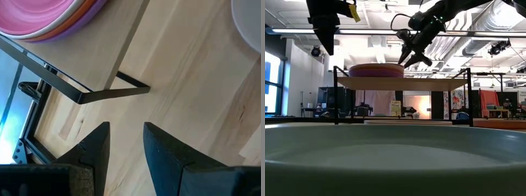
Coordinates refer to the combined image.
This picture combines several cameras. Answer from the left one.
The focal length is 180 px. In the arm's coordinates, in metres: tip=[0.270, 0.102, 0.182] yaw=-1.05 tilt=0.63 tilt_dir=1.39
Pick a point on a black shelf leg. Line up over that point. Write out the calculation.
Black shelf leg: pixel (100, 95)
Where the gripper would land: (179, 116)
Error right in the picture ≈ -0.046 m
Error up in the picture ≈ 0.026 m
Picture right, in the arm's axes = (cos(yaw), sin(yaw)) = (cos(-1.05), sin(-1.05)) = (0.498, -0.867)
Picture up, in the arm's axes = (-sin(yaw), cos(yaw)) = (0.867, 0.498)
Move = error right * picture right + error up * picture up = -0.046 * (0.498, -0.867) + 0.026 * (0.867, 0.498) = (0.000, 0.053) m
Goal = tip + move = (0.270, 0.102) + (0.000, 0.053) = (0.270, 0.155) m
Length of the move = sqrt(0.000^2 + 0.053^2) = 0.053 m
Already lined up (within 0.02 m)? 0.053 >= 0.02, so no
